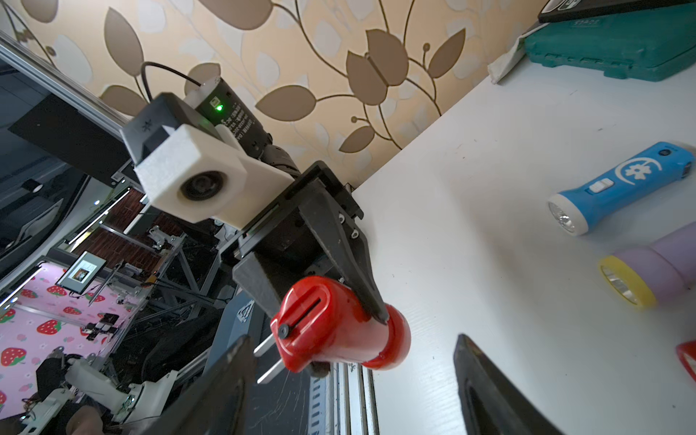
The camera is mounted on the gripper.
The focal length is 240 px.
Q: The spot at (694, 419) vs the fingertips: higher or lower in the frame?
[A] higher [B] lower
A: B
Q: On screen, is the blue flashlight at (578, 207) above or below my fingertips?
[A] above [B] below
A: A
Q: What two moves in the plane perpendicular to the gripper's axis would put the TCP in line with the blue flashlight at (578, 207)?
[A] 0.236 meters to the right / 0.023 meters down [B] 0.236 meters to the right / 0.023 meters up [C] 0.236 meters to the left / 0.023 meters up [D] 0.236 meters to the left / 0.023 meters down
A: A
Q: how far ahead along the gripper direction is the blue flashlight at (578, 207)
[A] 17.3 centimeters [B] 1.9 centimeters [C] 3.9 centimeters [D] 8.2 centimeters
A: A
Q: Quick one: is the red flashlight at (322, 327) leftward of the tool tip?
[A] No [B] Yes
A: B
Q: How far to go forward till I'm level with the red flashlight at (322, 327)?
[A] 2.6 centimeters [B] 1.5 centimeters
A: B
